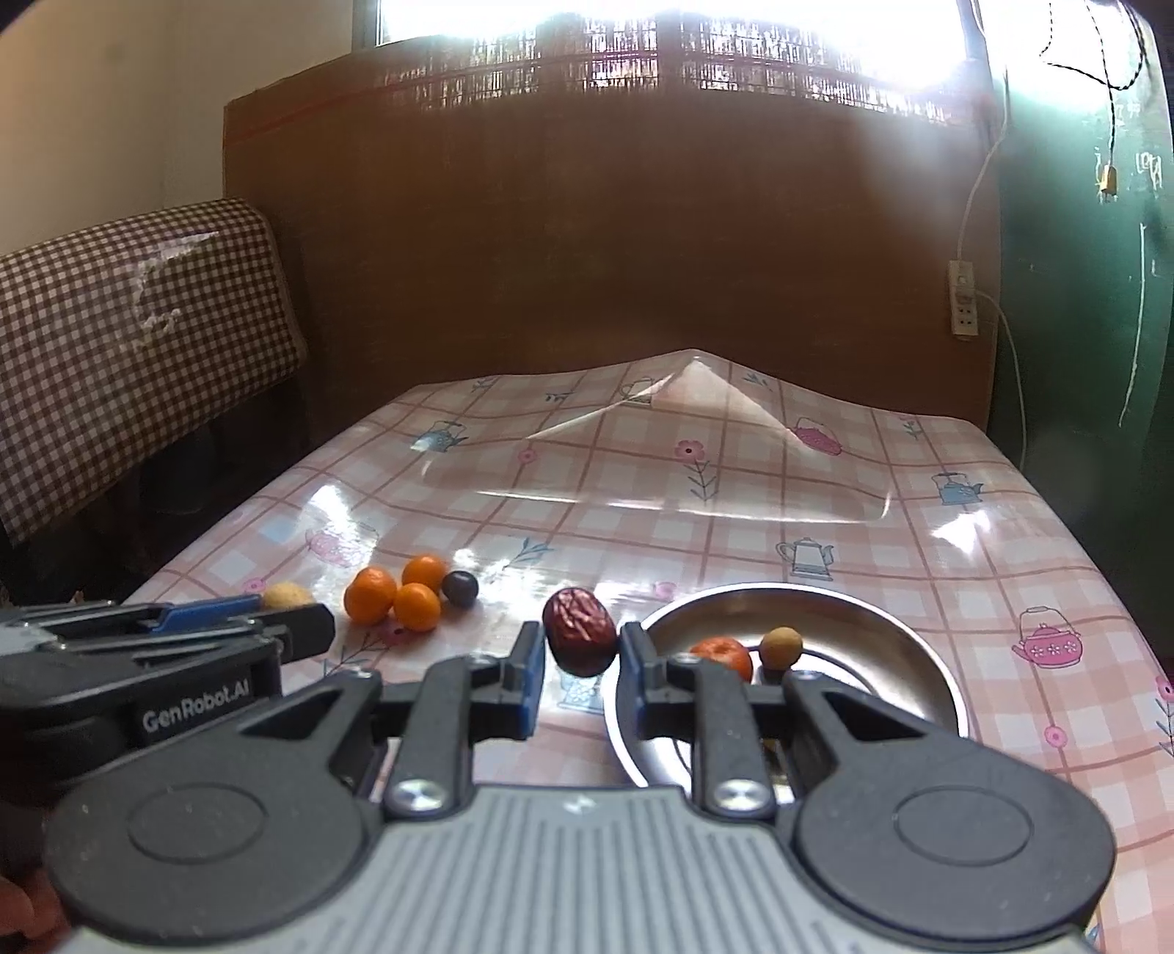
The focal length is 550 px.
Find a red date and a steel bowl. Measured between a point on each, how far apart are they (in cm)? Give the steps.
Red date: at (580, 641), depth ≈ 13.3 cm
Steel bowl: at (881, 632), depth ≈ 28.5 cm
Gap in the image plane ≈ 18.0 cm
Depth gap = 28.5 - 13.3 = 15.2 cm
Distance = √(gap in the image plane² + depth gap²) = √(18.0² + 15.2²) = 23.6 cm
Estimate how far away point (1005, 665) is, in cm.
26.4
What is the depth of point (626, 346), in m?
0.991
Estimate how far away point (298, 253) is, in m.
1.004
